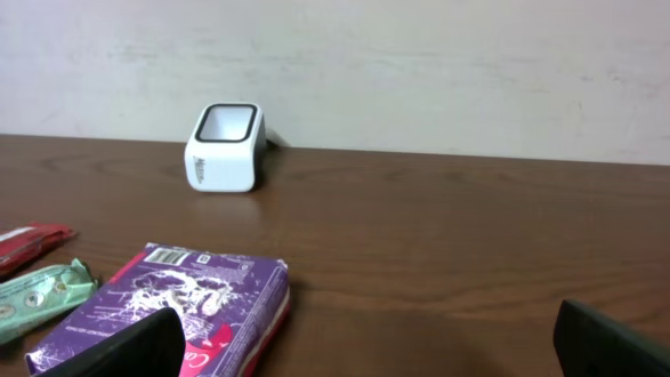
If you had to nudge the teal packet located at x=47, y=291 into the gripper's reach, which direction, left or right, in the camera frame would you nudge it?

Right

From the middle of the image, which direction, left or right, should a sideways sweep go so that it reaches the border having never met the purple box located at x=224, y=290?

Right

